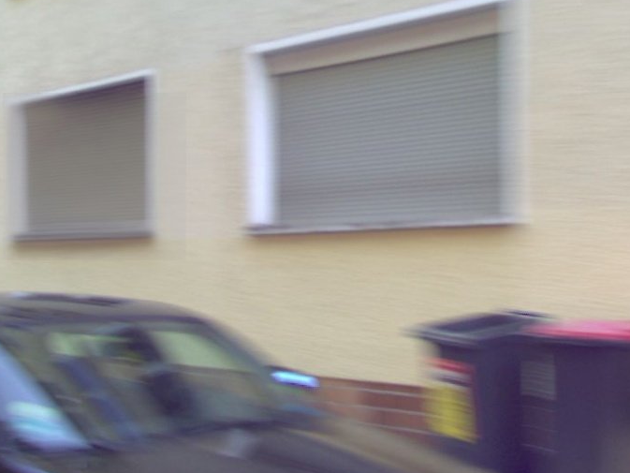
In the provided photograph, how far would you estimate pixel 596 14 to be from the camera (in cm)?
587

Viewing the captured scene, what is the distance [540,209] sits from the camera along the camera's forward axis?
6060 mm

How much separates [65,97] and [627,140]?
6.13 meters

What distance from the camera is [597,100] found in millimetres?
5854

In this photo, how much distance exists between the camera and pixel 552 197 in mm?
6028

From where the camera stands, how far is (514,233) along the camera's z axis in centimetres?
620

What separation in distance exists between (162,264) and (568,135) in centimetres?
399

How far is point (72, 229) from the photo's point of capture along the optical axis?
31.7ft

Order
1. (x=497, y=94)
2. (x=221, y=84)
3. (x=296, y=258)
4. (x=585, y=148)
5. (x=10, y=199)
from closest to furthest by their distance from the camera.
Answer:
(x=585, y=148), (x=497, y=94), (x=296, y=258), (x=221, y=84), (x=10, y=199)

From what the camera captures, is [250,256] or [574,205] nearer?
[574,205]

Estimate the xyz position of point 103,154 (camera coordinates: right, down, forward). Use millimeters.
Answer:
(-2194, -828, 9610)

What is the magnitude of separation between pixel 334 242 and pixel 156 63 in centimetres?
265

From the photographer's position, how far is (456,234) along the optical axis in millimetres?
6481

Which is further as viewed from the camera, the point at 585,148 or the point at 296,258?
the point at 296,258

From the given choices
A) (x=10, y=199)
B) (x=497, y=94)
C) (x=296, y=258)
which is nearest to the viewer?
(x=497, y=94)

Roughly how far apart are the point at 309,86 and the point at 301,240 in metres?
1.21

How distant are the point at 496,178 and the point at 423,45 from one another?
3.71 ft

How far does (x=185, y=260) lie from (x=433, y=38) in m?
2.94

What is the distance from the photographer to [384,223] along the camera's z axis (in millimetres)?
6802

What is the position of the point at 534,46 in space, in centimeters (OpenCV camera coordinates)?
(142, -120, 613)

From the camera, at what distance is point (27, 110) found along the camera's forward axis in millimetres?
10140

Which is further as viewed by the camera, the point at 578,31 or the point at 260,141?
the point at 260,141

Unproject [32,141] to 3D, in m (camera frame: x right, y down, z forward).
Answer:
(-3.10, -1.01, 10.18)
